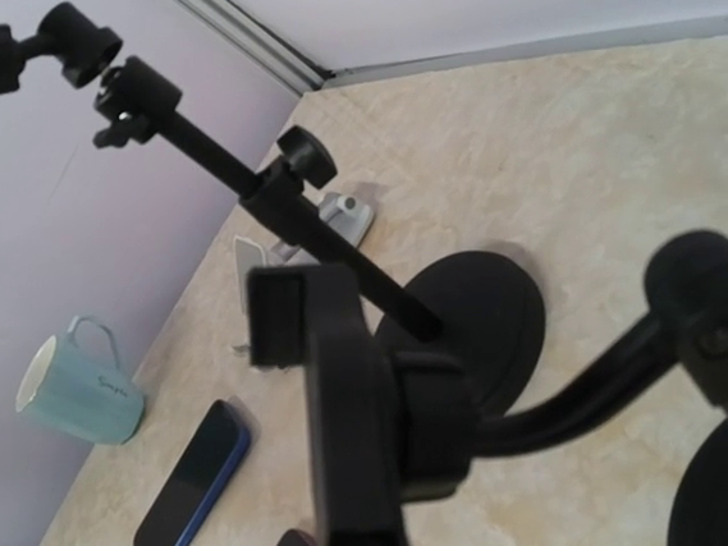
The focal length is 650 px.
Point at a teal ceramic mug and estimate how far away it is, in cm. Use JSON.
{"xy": [82, 390], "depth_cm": 58.7}
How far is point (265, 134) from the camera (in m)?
0.790
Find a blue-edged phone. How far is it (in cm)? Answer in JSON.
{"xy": [191, 492], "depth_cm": 47.2}
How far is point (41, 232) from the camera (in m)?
0.685
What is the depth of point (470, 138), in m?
0.443
